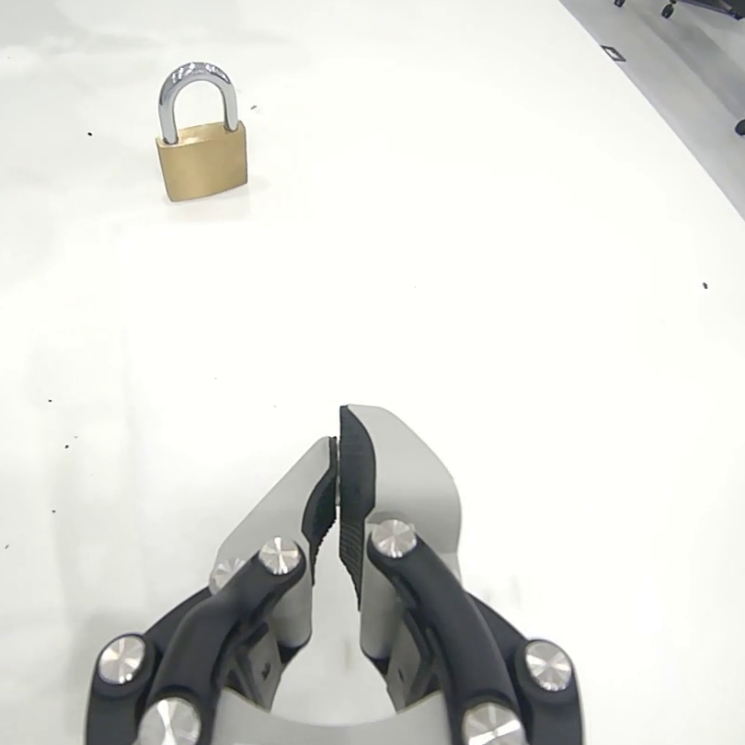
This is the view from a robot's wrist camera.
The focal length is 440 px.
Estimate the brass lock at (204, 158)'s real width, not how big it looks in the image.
About 41 mm.
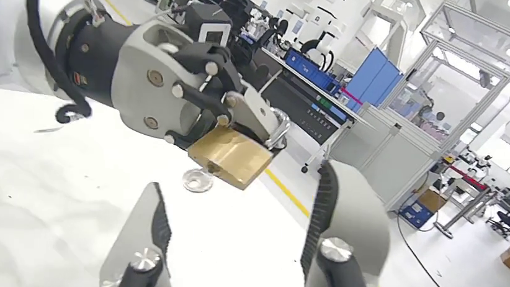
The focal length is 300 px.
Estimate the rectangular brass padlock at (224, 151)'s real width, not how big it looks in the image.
About 34 mm.
